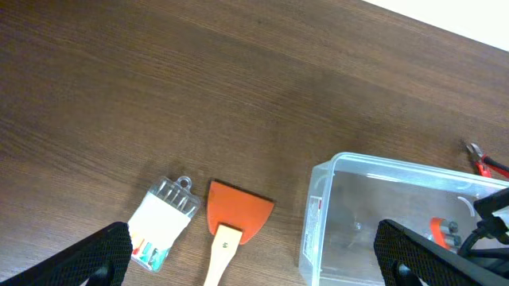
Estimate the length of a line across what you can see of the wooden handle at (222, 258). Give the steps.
Actual span ≈ 2.7 cm
Opposite edges: (211, 254), (229, 261)
Span in the image = √((229 − 211)² + (261 − 254)²) = 19 px
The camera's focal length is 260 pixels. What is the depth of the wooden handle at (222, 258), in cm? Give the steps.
Depth = focal length × actual span / span in the image = 260 × 2.7 / 19 = 36.9 cm
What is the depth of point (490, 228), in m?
0.226
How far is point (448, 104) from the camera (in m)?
0.447
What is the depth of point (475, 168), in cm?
43.6
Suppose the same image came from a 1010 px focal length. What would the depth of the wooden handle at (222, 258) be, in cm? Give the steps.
Depth = focal length × actual span / span in the image = 1010 × 2.7 / 19 = 143.5 cm
